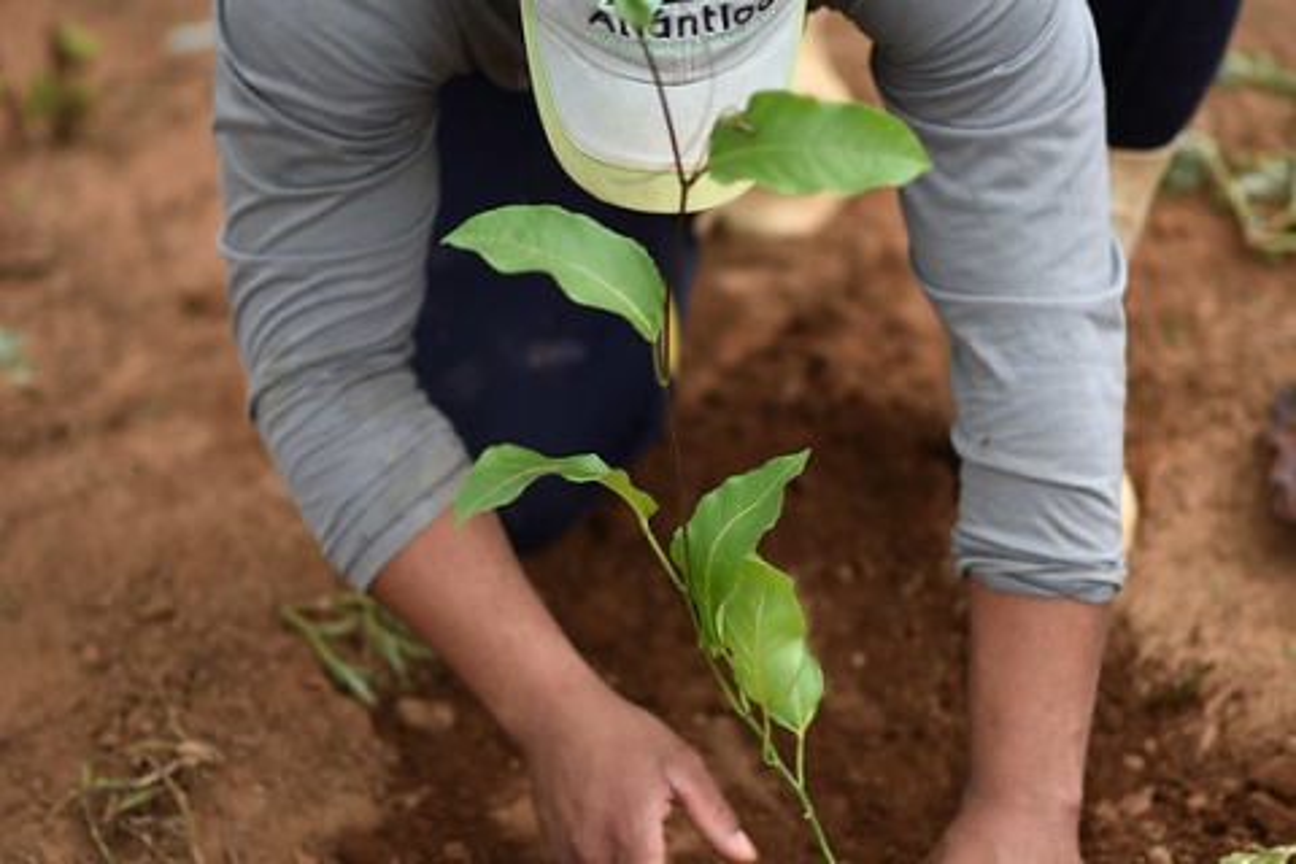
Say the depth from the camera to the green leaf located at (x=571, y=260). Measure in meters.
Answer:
About 1.40 meters.
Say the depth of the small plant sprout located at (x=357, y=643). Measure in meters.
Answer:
About 1.93 meters.
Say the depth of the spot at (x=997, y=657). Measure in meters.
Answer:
About 1.62 meters.
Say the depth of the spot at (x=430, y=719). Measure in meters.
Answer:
About 1.86 meters.
